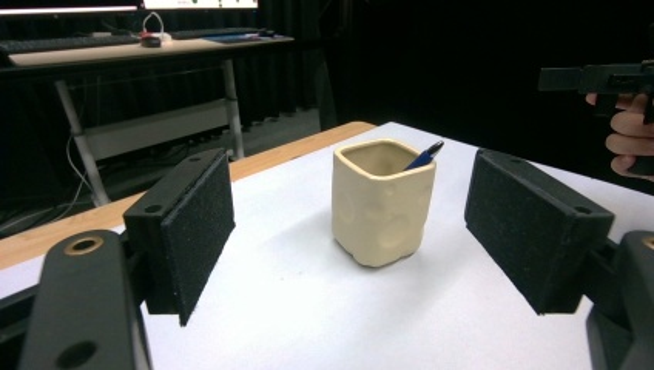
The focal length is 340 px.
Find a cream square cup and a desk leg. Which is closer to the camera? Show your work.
Cream square cup: pixel (380, 193), depth ≈ 29.3 cm
Desk leg: pixel (94, 176), depth ≈ 148.3 cm
Depths: 29.3 < 148.3
Answer: cream square cup
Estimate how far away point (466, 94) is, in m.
1.038
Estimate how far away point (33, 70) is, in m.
0.843
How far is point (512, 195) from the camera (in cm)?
9.6
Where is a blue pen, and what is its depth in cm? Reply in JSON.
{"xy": [423, 159], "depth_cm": 31.8}
